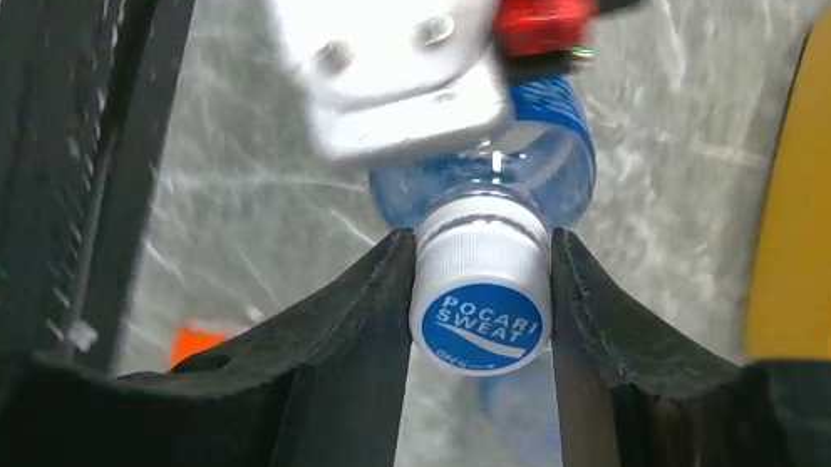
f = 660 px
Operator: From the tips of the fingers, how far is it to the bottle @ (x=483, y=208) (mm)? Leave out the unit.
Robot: 12
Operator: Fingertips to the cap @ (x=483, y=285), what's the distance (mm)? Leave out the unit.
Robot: 21
